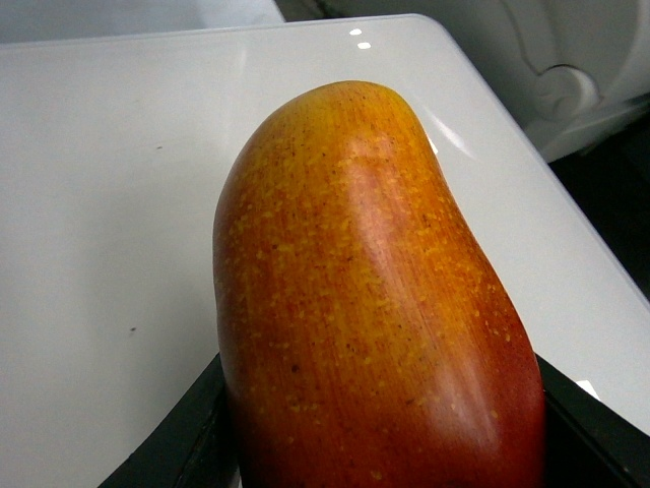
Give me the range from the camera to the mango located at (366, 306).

6.0 centimetres.

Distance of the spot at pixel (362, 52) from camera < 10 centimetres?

No.

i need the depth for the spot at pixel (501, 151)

21.5 centimetres.

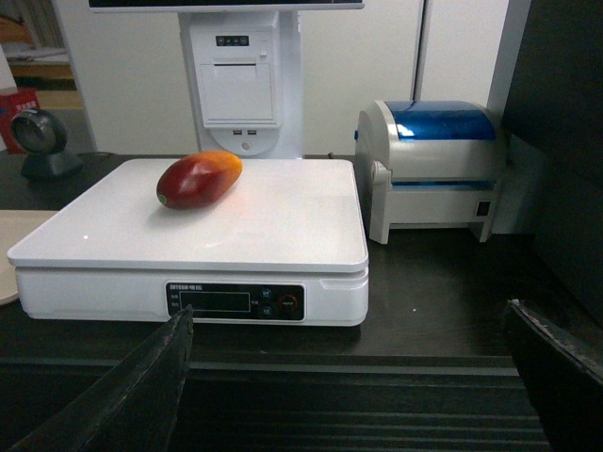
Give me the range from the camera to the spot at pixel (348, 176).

53.2 centimetres.

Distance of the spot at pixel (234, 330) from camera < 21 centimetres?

No.

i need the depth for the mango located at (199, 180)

41.7 centimetres.

